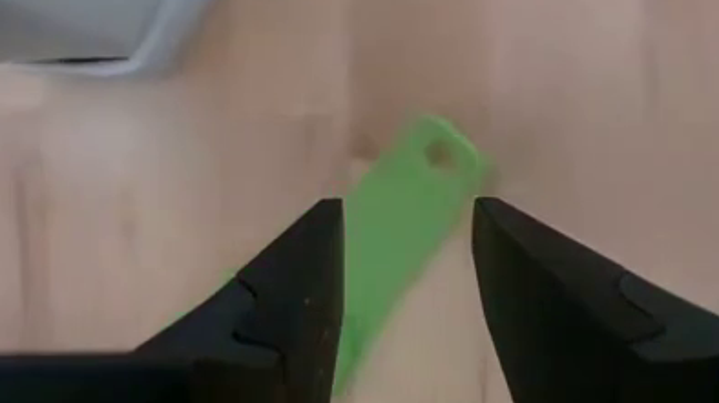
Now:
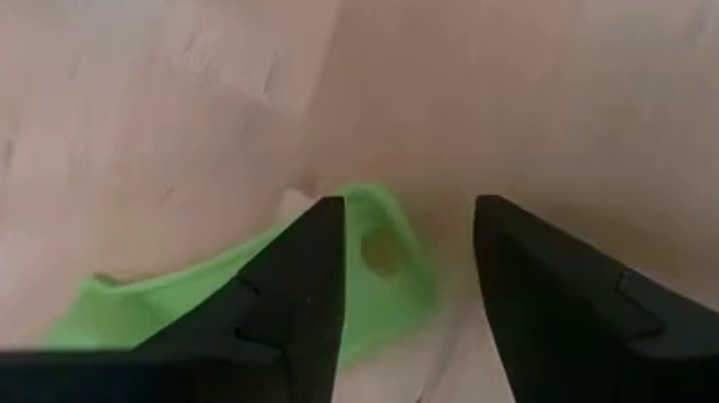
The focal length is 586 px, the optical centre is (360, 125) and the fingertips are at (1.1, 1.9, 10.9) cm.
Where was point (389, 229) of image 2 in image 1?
[443, 138]
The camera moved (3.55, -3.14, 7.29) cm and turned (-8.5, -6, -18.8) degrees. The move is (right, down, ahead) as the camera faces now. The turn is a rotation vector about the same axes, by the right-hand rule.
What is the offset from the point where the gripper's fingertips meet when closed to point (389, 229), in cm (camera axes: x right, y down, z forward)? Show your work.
In image 1: (443, 138)
Lens distortion: small
Without the rotation = (443, 138) rotated by (8.5, 6, 18.8) degrees = (512, 89)
Disparity in y = 89 - 229 = -140 px
Pixels from centre = 89 - 125 = -36 px
Depth = (focal length × move down - pixels from centre × move ahead) / disparity = (586 × (-3.14) - (-36) × 7.29) / (-140) = (-1840.04 - (-262.44)) / (-140) = -1577.6 / (-140) = 11.3 cm
Right of the camera = (x - centre x) × depth / focal length = (389 - 360) × 11.3 / 586 = 0.6 cm
Down from the camera = (y - centre y) × depth / focal length = (229 - 125) × 11.3 / 586 = 2.0 cm
From the fingertips = (right, down, depth) - fingertips = (0.6, 2.0, 11.3) - (1.1, 1.9, 10.9) = (-0.5, 0.1, 0.4) cm
Between the fingers? yes
